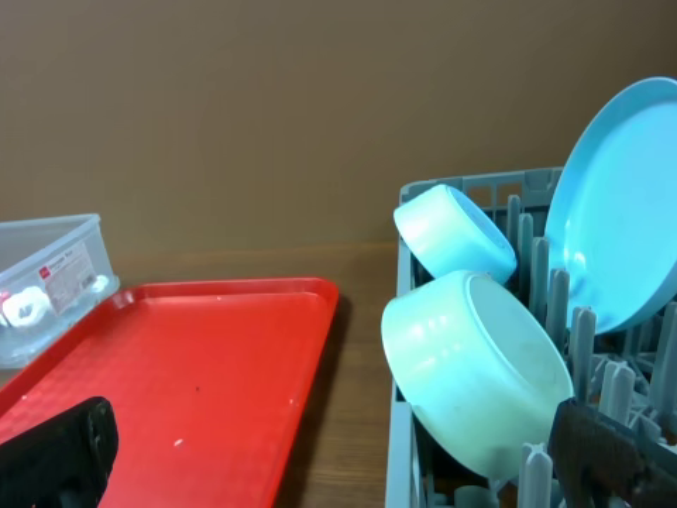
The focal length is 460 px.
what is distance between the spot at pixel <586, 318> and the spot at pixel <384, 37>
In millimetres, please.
391 mm
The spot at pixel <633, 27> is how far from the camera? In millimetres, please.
478 mm
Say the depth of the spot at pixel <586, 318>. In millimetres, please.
278 mm
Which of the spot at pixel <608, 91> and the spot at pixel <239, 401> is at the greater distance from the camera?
The spot at pixel <608, 91>
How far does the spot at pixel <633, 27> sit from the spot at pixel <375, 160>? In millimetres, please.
308 mm
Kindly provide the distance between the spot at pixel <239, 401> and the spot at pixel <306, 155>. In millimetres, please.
338 mm
